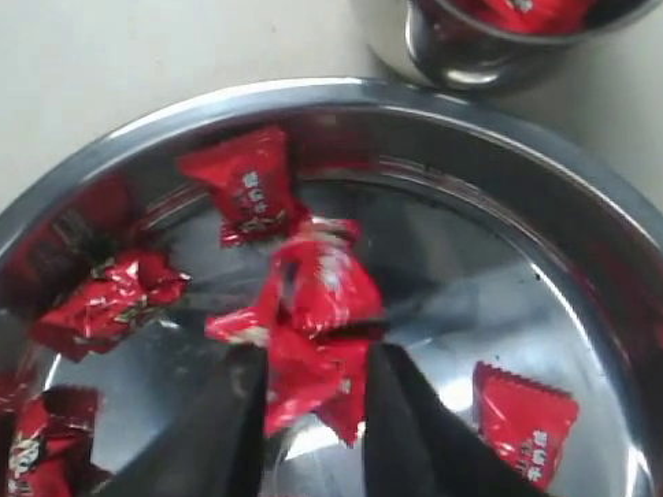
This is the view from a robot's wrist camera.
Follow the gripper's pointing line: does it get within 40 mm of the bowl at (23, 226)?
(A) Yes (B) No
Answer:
B
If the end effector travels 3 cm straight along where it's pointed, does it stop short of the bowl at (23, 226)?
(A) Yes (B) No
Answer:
A
